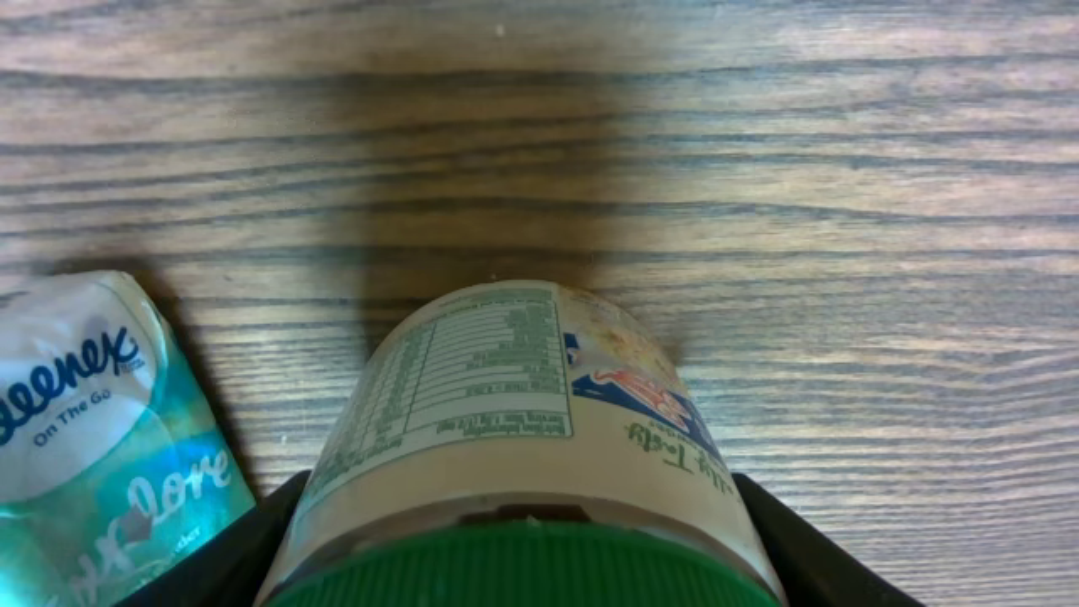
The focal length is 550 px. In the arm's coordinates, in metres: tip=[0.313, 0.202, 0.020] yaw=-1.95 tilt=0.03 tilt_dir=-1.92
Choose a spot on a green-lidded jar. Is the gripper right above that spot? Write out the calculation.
Green-lidded jar: pixel (491, 405)
Going straight down, the gripper lands at: (530, 409)
Error right in the image: about -0.006 m
Error up in the image: about 0.028 m
Image right, in the arm's axes = (cos(yaw), sin(yaw)) = (cos(-1.95), sin(-1.95)) = (-0.370, -0.929)
Image up, in the arm's axes = (-sin(yaw), cos(yaw)) = (0.929, -0.370)
Move = error right * image right + error up * image up = -0.006 * (-0.370, -0.929) + 0.028 * (0.929, -0.370) = (0.028, -0.005) m
Target = tip + move = (0.313, 0.202) + (0.028, -0.005) = (0.341, 0.197) m
Length of the move = sqrt(0.028^2 + (-0.005)^2) = 0.028 m
Lined up (within 0.02 m)? 0.028 >= 0.02, so no
